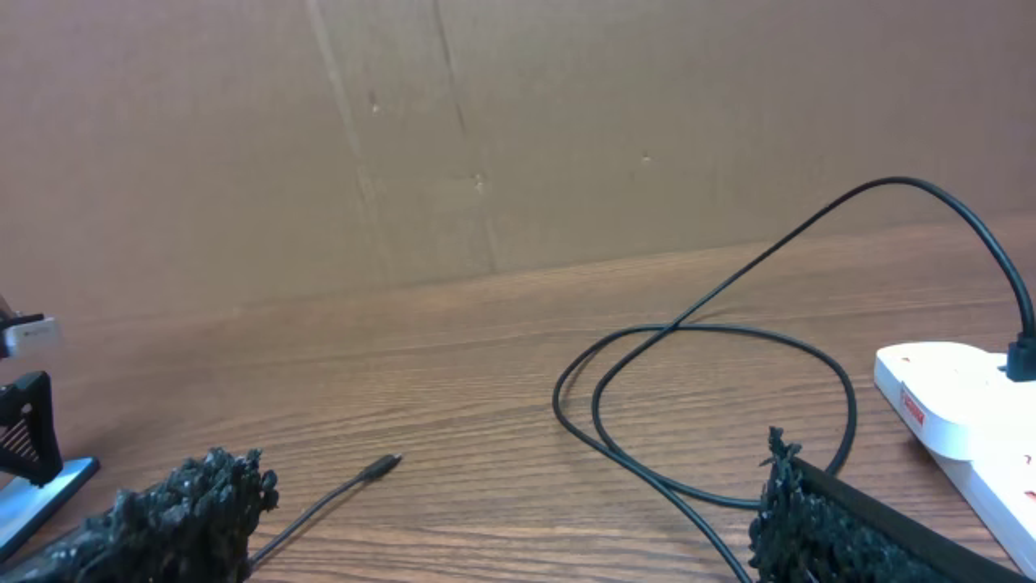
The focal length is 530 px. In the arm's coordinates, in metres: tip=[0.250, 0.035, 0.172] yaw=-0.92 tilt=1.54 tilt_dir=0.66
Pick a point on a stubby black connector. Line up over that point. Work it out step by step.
Stubby black connector: at (1023, 348)
Going straight down, the gripper lands: below the picture
Error right in the picture ≈ 0.240 m
Error up in the picture ≈ 0.158 m
Picture right, in the arm's axes = (cos(yaw), sin(yaw)) = (cos(-0.92), sin(-0.92)) = (0.606, -0.796)
Picture up, in the arm's axes = (-sin(yaw), cos(yaw)) = (0.796, 0.606)
Move = error right × picture right + error up × picture up = 0.240 × (0.606, -0.796) + 0.158 × (0.796, 0.606) = (0.271, -0.095) m
Target = tip + move = (0.250, 0.035) + (0.271, -0.095) = (0.521, -0.060) m
Distance to move = √(0.271² + (-0.095)²) = 0.287 m
Lined up to begin with (within 0.02 m)? 0.287 ≥ 0.02, so no
